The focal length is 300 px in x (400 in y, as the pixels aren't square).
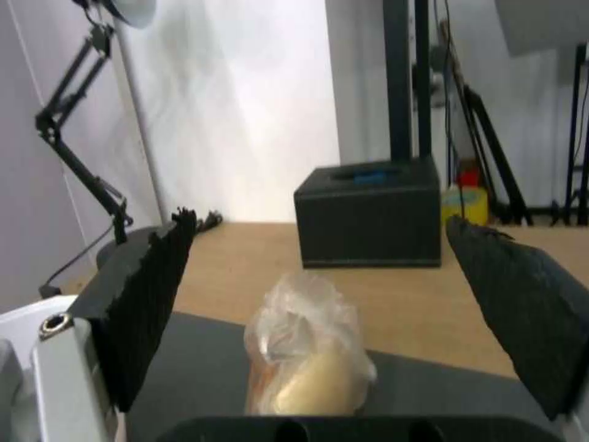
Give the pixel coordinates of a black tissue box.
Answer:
(371, 212)

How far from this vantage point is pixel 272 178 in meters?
0.648

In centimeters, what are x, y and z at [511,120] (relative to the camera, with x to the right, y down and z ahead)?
(159.3, -54.5, 219.7)

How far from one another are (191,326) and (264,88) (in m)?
0.369

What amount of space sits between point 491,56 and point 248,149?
7.429 feet

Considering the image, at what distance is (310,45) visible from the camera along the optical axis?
533 mm

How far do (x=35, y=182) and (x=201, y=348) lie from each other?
0.852 metres

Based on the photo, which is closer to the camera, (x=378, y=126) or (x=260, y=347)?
(x=260, y=347)

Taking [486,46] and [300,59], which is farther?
[486,46]

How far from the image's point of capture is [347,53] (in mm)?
579

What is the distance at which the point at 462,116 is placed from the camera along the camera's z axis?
6.831ft

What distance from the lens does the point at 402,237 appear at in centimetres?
40.1

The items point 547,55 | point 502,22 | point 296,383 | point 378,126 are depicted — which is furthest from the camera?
point 547,55

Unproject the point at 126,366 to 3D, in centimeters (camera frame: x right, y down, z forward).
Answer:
(-4.3, 2.8, 7.7)

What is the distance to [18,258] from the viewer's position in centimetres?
83.6

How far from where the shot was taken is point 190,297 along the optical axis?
48.4 centimetres

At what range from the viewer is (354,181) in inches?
17.07

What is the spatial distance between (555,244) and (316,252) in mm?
320
